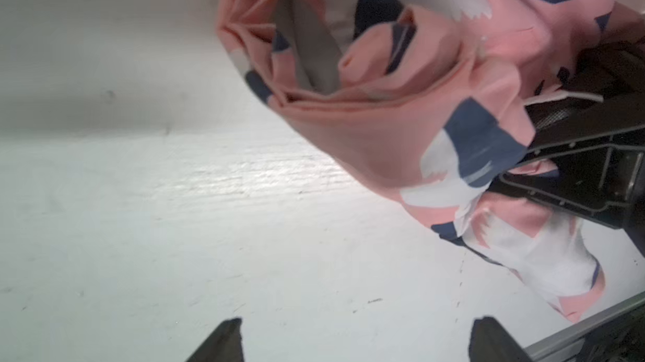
Advance the TCP 4 cm along its approach direction: would it remain short of the soft glare near (246, 175)? -> yes
I need to line up with the soft glare near (246, 175). How far sideways in cm? -> left 5 cm
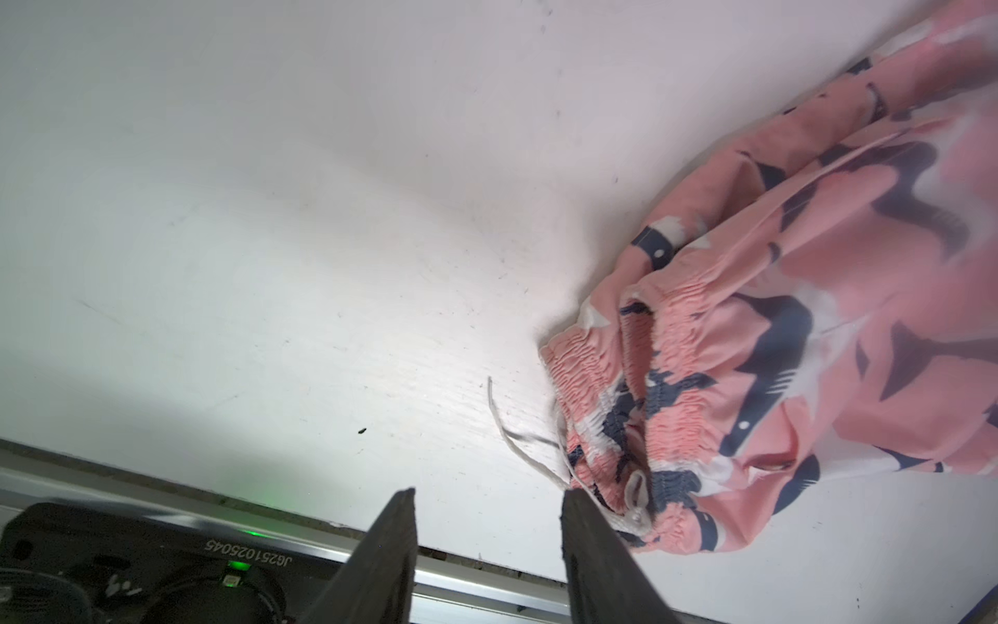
Advance the TCP 3.9 cm along its approach direction: would it remain short of the drawstring near (537, 465)? -> yes
I need to line up with the drawstring near (537, 465). How far sideways in cm? -> right 3 cm
